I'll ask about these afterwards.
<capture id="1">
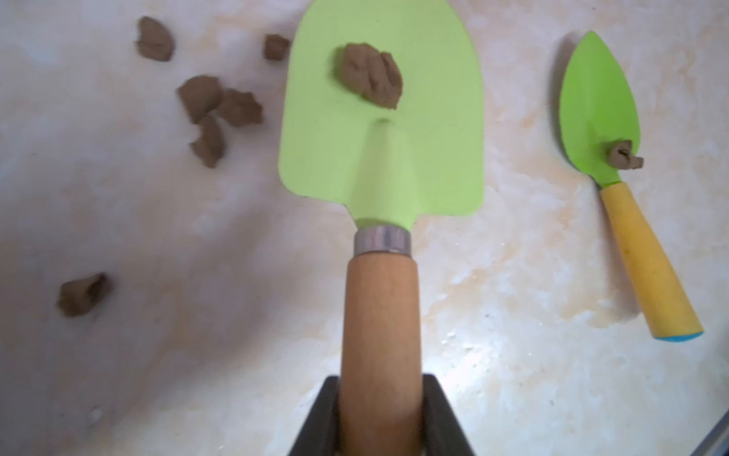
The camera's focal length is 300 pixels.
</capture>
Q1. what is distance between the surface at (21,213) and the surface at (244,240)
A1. 12.1 centimeters

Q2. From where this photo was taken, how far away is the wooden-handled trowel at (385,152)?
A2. 10.3 centimeters

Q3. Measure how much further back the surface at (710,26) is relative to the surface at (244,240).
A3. 7.3 centimeters

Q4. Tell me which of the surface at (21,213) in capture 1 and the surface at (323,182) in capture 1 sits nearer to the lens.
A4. the surface at (323,182) in capture 1

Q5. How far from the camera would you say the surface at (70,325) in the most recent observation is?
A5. 17.5 centimeters

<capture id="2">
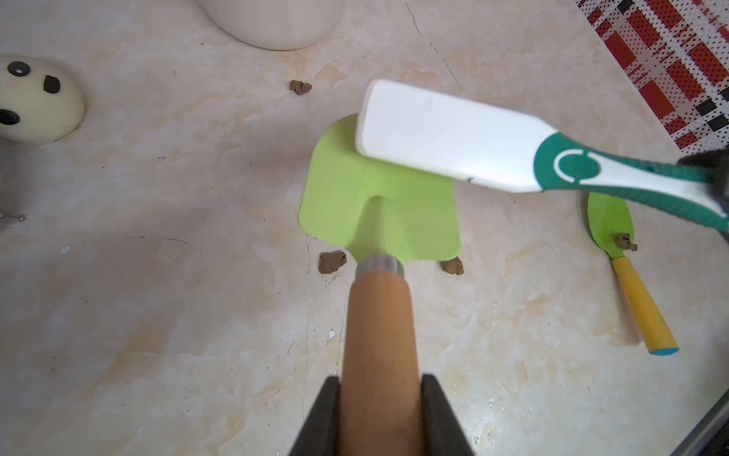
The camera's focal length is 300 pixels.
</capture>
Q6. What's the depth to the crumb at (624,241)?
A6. 35.2 centimeters

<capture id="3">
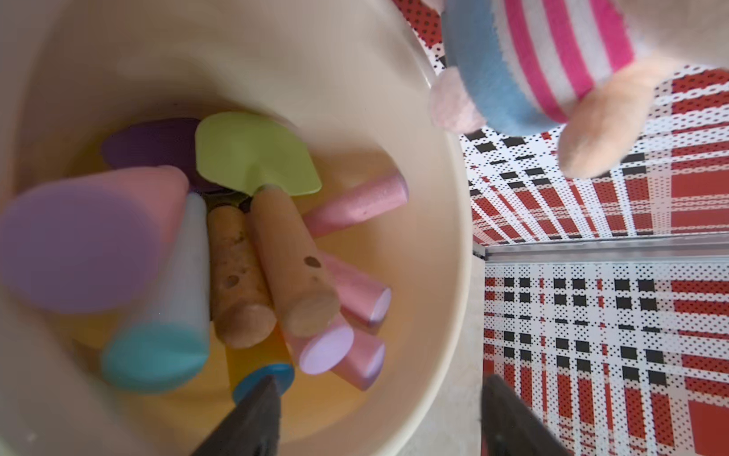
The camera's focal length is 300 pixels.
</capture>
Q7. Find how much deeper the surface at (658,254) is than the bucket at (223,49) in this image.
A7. 34.7 centimeters

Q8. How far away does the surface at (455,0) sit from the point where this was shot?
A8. 12.0 centimeters

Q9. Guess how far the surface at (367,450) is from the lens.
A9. 12.7 centimeters

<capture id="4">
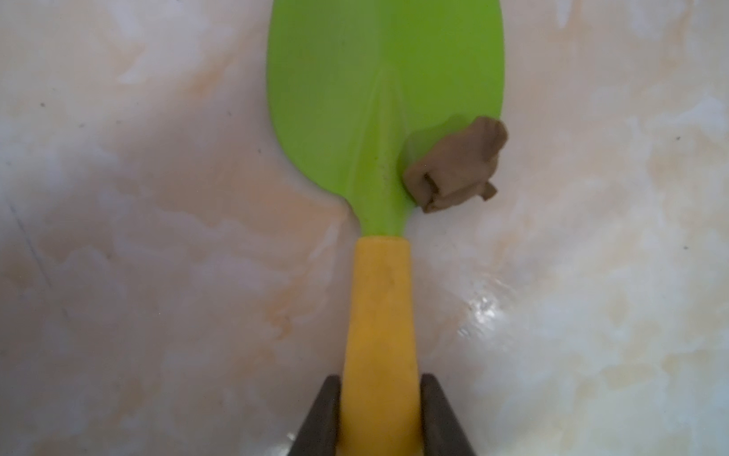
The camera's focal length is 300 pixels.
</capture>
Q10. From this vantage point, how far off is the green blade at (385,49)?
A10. 9.3 centimeters

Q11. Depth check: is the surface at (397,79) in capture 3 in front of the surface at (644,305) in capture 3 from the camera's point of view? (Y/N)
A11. Y

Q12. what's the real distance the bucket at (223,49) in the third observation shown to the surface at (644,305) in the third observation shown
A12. 69.9 centimeters

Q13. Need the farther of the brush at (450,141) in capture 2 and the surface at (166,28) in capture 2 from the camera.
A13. the surface at (166,28) in capture 2

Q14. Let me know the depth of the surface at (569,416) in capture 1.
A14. 19.9 centimeters

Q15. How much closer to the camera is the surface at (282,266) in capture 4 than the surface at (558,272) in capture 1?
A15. 11.1 centimeters

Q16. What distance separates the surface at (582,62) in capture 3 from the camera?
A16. 9.4 centimeters

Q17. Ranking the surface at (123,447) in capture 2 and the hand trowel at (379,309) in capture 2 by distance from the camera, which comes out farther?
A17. the surface at (123,447) in capture 2

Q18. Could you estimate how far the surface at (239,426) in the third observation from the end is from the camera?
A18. 23.9 centimeters

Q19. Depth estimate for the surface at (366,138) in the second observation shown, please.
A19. 13.5 centimeters

